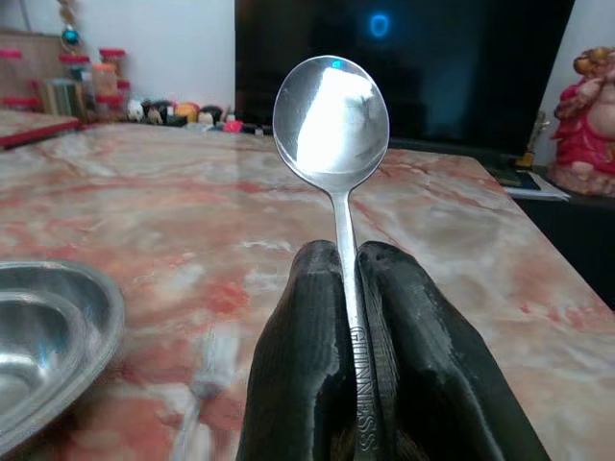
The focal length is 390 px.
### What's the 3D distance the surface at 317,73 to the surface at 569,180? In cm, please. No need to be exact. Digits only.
120

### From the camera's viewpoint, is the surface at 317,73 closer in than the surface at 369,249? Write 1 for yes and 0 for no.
0

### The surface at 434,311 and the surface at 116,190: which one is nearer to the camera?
surface at 434,311

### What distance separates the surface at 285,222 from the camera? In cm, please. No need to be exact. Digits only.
43

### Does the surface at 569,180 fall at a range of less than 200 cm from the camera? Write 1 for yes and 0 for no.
1

